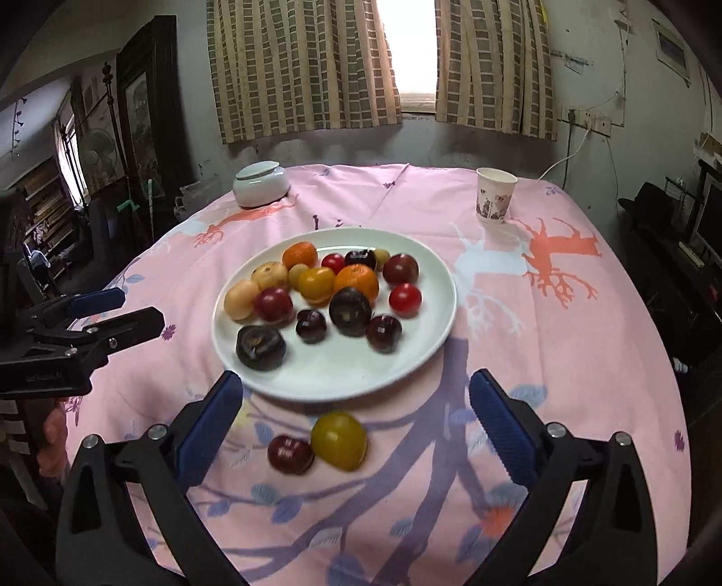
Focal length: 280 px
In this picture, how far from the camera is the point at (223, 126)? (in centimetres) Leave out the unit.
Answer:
111.7
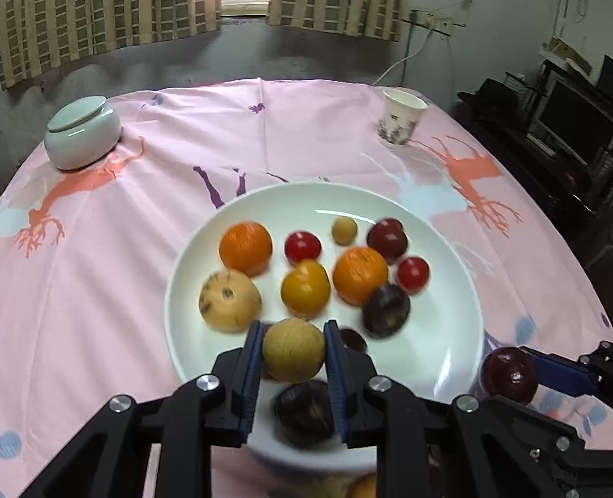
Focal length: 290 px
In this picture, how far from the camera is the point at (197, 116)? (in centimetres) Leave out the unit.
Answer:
43.6
